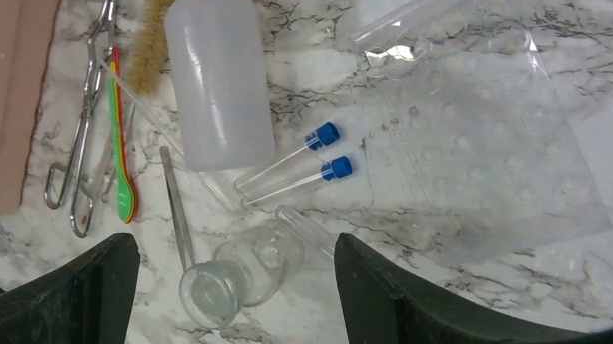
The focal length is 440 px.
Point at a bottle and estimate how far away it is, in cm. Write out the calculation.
Location: (213, 33)
Edges: (170, 61), (262, 49)
Size in the image = √((262 − 170)² + (61 − 49)²) = 93 px
Physical size ≈ 5.8 cm
Depth = focal length × physical size ÷ size in the image = 440 × 5.8 ÷ 93 = 27.4 cm
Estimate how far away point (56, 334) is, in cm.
8.7
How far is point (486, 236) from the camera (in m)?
0.245
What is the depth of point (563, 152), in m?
0.219
